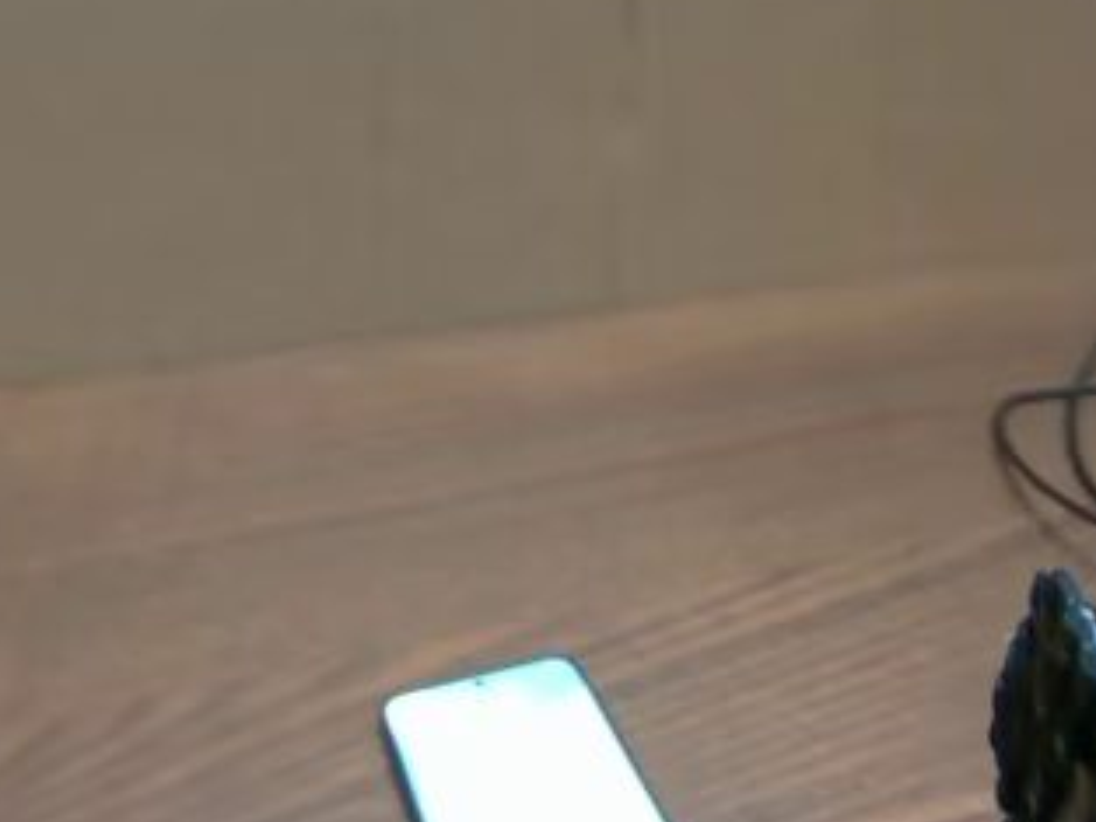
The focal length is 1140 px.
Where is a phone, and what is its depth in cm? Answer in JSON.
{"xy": [519, 774], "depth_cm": 37.5}
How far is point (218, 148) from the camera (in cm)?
61.1
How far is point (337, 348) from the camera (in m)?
0.665
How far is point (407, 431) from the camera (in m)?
0.581
